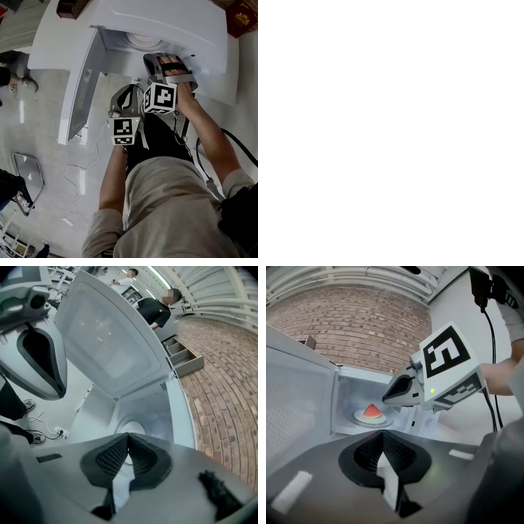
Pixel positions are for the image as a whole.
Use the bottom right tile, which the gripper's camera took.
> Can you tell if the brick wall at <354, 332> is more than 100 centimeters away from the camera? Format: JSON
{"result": false}
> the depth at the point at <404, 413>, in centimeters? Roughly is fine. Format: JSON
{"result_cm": 34}
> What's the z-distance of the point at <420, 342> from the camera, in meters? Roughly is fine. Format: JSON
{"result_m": 0.85}
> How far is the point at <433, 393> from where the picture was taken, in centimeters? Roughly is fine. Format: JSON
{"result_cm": 7}
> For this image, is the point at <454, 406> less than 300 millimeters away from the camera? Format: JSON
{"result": false}
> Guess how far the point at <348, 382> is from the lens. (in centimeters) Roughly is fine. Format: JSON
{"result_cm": 38}
